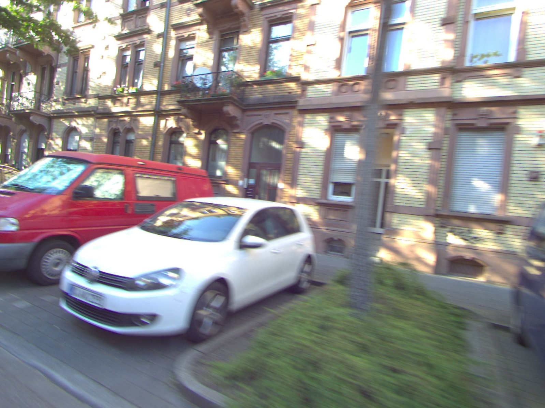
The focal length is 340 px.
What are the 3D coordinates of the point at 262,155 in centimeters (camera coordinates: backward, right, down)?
(-1310, -39, -180)

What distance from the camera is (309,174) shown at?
1064 cm

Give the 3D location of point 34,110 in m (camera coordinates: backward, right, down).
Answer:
(-17.36, -12.45, -4.71)

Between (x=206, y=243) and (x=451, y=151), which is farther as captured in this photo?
(x=451, y=151)

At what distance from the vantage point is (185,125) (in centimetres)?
1354

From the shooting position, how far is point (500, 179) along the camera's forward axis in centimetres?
860

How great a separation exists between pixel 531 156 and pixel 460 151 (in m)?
1.51

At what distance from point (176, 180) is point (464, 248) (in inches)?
284

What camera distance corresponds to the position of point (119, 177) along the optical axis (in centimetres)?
562

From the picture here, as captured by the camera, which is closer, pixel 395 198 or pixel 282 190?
pixel 395 198

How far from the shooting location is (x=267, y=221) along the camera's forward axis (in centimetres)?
488

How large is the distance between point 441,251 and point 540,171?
2774mm

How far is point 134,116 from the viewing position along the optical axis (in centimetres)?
1477

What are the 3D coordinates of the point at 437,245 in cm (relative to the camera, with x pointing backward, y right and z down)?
(-890, 431, 106)

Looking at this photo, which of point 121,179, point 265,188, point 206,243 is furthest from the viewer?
point 265,188

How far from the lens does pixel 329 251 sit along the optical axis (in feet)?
33.7

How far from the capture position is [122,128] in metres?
15.1

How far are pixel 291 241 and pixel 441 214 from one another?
5.62 m

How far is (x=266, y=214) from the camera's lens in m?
4.75

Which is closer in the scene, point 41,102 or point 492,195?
point 492,195

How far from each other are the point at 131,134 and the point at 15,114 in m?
8.59

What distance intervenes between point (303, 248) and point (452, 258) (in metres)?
5.24

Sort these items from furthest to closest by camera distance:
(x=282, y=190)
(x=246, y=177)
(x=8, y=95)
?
(x=8, y=95) > (x=246, y=177) > (x=282, y=190)
